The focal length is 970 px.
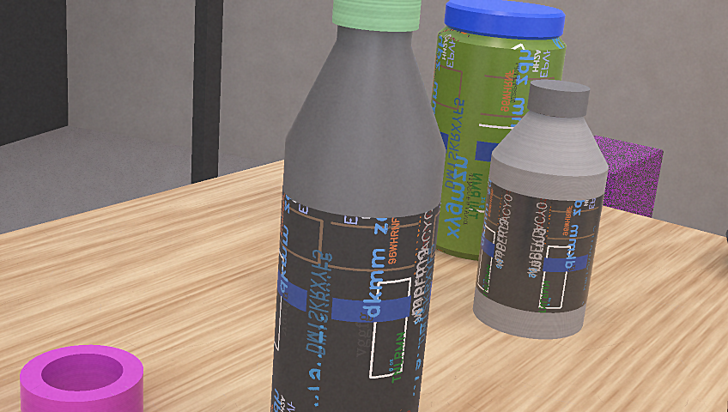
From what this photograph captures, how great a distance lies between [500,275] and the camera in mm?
498

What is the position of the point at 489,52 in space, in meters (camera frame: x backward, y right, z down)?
(-0.556, 0.072, -0.088)

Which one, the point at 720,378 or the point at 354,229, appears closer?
the point at 354,229

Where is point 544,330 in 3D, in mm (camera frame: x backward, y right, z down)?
(-498, 93, 64)

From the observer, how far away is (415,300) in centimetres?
34.4

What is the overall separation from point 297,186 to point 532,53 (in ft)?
0.88

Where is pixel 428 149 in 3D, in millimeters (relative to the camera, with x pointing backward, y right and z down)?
(-329, 22, -19)

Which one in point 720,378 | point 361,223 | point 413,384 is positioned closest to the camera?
point 361,223

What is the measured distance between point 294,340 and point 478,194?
258 mm

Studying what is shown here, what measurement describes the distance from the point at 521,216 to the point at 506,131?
0.326ft

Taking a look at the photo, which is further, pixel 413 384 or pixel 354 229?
pixel 413 384

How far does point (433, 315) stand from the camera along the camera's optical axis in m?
0.52

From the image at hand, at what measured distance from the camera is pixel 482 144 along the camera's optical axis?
0.57m

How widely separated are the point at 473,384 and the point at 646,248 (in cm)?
24.9

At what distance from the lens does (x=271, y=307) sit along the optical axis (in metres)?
0.51

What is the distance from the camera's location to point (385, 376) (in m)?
0.35

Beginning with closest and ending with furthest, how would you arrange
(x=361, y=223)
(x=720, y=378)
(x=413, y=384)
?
(x=361, y=223) < (x=413, y=384) < (x=720, y=378)

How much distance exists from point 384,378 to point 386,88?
0.340ft

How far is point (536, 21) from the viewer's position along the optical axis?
0.56 metres

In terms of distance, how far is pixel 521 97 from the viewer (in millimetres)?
564

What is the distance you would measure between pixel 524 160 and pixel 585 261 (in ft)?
0.21

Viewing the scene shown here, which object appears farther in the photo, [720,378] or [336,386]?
[720,378]

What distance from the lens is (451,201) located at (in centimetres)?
59.0
